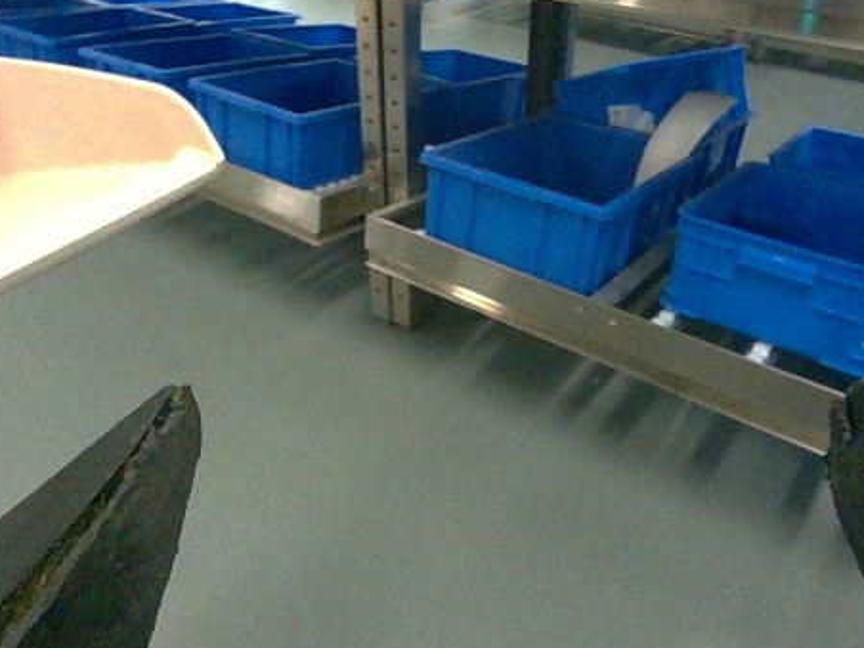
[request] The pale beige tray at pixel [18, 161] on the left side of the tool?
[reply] Yes
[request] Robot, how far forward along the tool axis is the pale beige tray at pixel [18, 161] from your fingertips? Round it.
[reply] Still 20 centimetres.
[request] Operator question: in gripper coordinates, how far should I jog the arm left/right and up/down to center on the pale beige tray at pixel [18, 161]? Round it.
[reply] You'd move 18 centimetres to the left and 5 centimetres down.
